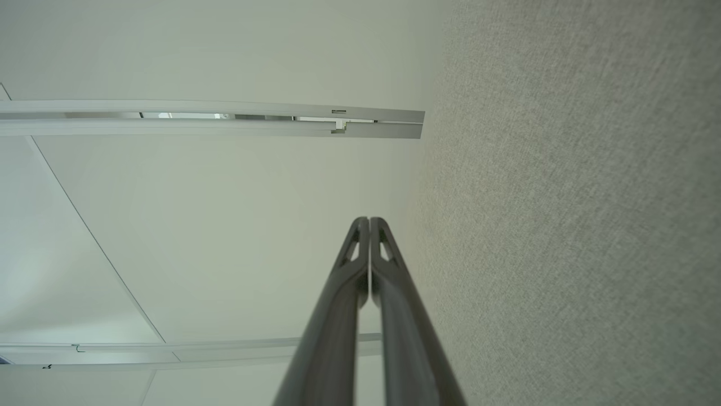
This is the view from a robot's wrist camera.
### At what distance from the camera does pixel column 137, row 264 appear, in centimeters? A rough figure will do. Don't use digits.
ninety centimetres

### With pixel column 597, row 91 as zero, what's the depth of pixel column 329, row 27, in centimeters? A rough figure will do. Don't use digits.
forty-six centimetres

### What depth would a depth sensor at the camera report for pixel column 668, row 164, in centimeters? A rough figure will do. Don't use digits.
ten centimetres

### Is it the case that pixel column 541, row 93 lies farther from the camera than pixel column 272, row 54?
no

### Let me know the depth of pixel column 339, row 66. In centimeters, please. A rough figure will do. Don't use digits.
sixty-three centimetres

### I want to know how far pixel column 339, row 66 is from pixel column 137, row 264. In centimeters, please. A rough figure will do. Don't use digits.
ninety-one centimetres

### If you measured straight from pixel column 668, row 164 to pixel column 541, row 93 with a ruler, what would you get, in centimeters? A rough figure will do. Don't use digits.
eight centimetres

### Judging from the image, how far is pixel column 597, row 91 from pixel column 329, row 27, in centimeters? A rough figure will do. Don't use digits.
fifty-eight centimetres

